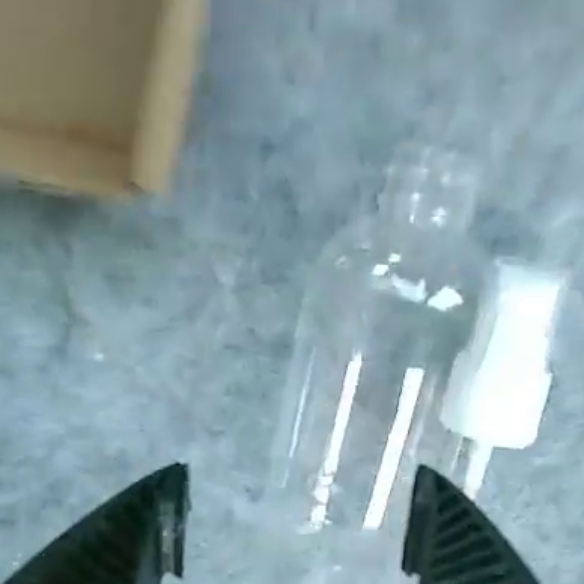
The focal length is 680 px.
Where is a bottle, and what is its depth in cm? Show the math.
Location: (401, 360)
Edges: (289, 375), (532, 425)
Apparent span = √((532 - 289)² + (425 - 375)²) = 248 px
True span ≈ 6.2 cm
Depth = focal length · true span / apparent span = 680 · 6.2 / 248 = 17.0 cm
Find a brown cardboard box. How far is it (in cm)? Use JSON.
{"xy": [56, 94], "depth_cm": 15.4}
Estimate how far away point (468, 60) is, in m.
0.15
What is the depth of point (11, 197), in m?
0.16
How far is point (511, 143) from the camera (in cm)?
15.6
